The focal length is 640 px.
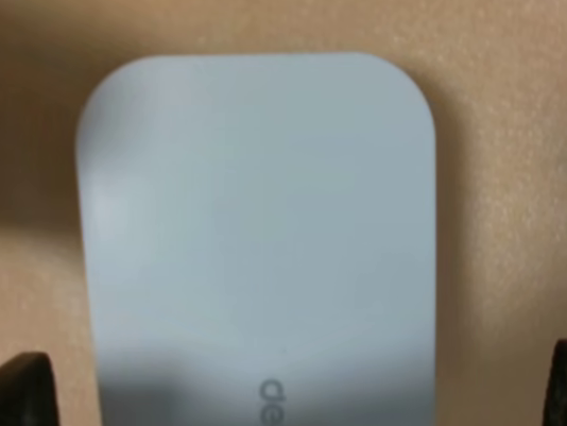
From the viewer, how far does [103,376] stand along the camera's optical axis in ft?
0.418

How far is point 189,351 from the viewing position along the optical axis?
0.127m

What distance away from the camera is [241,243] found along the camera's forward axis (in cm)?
12.3

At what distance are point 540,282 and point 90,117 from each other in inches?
4.25

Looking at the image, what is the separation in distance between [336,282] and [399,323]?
0.016 meters

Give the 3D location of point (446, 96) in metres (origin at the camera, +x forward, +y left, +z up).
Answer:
(0.143, -0.036, 0.026)

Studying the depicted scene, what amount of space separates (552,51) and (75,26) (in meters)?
0.102

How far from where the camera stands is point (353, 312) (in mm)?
127

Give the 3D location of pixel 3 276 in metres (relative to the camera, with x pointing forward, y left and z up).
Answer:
(0.147, 0.063, -0.014)

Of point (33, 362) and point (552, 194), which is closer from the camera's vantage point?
point (33, 362)

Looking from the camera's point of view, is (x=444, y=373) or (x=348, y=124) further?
(x=444, y=373)

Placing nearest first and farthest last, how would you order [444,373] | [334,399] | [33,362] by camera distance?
[33,362] < [334,399] < [444,373]

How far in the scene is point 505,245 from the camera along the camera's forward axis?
152mm

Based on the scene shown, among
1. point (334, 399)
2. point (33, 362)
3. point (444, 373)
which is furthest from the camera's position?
point (444, 373)

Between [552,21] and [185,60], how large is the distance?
0.081 m

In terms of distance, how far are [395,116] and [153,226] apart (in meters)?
0.050

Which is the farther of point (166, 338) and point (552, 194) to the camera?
point (552, 194)

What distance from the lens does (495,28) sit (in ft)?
0.462

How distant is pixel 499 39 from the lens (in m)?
0.141

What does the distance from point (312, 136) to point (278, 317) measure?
1.41 inches

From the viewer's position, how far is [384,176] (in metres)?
0.122

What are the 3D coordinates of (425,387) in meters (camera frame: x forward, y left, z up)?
(0.131, -0.029, -0.035)

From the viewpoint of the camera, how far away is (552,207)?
15.0 centimetres
